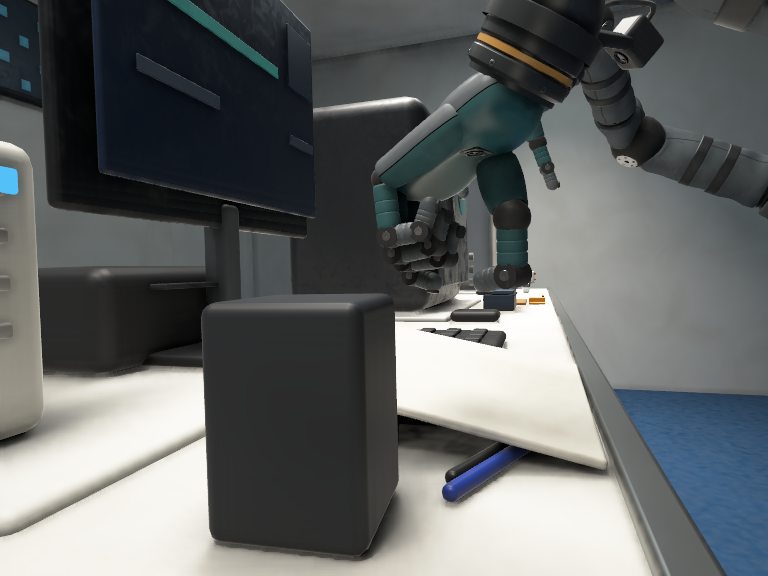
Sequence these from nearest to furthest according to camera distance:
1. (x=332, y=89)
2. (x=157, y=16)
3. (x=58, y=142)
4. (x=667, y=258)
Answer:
(x=58, y=142), (x=157, y=16), (x=667, y=258), (x=332, y=89)

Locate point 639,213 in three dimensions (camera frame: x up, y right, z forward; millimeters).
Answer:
(587, 2014, 3901)

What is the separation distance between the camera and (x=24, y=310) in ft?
1.34

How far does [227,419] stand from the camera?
0.26 meters

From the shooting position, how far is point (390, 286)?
4.776ft

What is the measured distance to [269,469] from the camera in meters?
0.25

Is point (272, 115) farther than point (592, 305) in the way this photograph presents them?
No

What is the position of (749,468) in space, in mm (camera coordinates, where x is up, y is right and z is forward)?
(-877, 1775, 2404)

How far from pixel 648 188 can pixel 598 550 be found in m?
4.22

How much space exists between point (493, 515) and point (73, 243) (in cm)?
328.0

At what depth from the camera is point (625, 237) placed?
3.94 metres

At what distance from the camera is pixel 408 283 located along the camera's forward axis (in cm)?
35.5

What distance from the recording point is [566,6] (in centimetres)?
23.8

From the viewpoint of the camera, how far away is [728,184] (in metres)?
0.74

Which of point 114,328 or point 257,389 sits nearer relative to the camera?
point 257,389

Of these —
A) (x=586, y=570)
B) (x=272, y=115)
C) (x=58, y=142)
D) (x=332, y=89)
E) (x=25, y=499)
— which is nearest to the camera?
(x=586, y=570)

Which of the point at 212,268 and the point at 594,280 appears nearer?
the point at 212,268

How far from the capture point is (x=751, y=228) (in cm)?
368.3

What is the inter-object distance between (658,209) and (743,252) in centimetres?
66.8

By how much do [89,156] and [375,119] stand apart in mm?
994

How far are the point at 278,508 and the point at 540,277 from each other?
4.13 m

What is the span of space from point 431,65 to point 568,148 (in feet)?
4.57

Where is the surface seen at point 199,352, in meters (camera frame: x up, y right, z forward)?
(-0.094, -0.268, 0.718)
